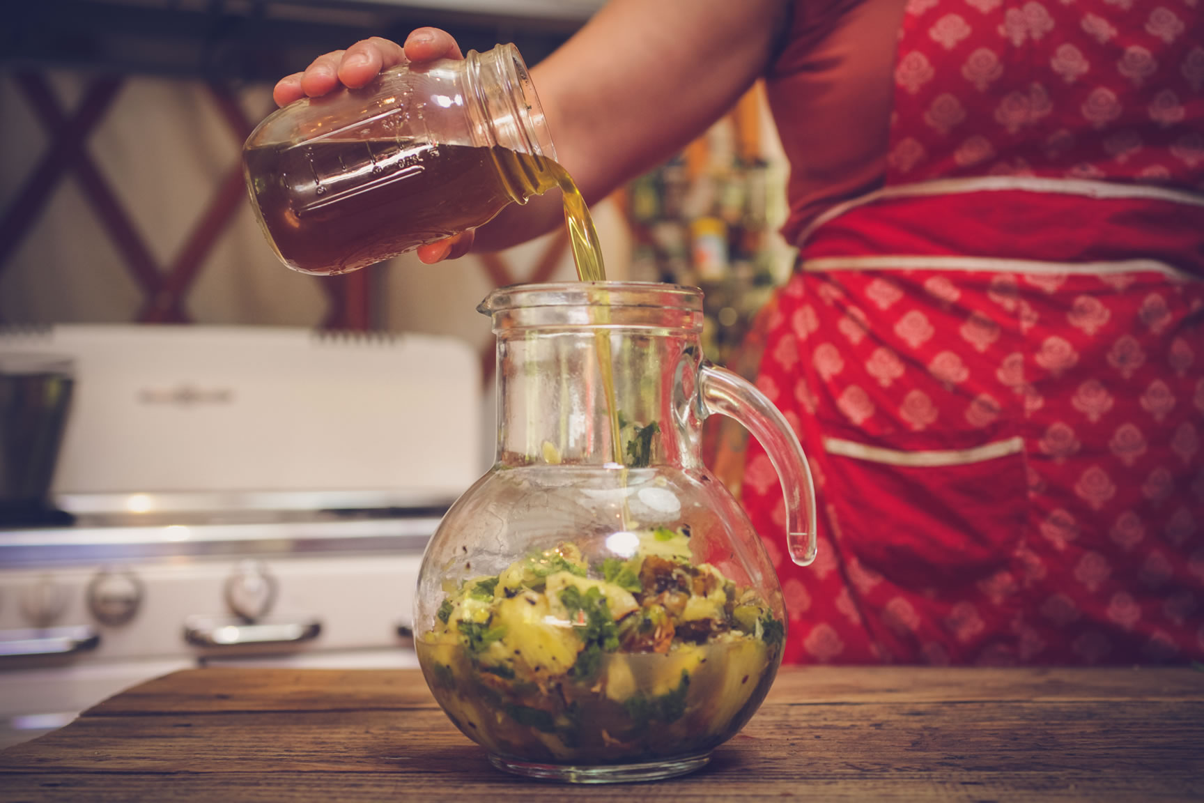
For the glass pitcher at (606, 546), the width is 16 centimetres.
